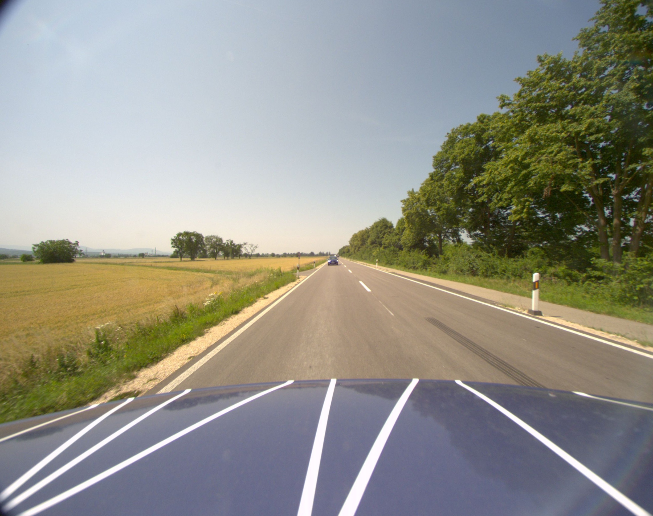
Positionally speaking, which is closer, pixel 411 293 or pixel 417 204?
pixel 411 293

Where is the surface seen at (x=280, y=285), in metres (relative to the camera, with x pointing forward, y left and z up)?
(13.88, 2.58, -1.57)

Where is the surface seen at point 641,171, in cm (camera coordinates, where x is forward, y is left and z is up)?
(1085, -1476, 402)

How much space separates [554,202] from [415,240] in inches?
757

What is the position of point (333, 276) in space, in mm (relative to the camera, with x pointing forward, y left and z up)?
(19071, -587, -1457)

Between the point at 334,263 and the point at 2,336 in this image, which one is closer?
the point at 2,336

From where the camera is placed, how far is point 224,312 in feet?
24.8

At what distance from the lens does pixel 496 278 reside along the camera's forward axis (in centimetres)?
1455

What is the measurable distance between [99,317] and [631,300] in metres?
19.3

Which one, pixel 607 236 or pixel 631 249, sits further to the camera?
pixel 607 236

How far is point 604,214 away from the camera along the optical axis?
41.4 feet

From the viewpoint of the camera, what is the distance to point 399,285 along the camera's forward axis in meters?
13.5

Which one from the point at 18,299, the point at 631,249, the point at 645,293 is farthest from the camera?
the point at 18,299

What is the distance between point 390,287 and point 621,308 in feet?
26.3

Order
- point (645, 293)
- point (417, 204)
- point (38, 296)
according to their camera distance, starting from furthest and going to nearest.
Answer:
point (417, 204), point (38, 296), point (645, 293)

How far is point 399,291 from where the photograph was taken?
10870 mm

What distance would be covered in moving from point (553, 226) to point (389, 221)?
51.2m

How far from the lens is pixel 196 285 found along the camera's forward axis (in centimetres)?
2063

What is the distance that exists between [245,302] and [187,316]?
2.08 metres

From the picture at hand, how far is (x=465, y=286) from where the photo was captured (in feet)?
46.7

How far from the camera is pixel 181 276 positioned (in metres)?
27.2

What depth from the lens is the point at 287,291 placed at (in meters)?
12.3

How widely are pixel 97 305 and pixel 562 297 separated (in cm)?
2127
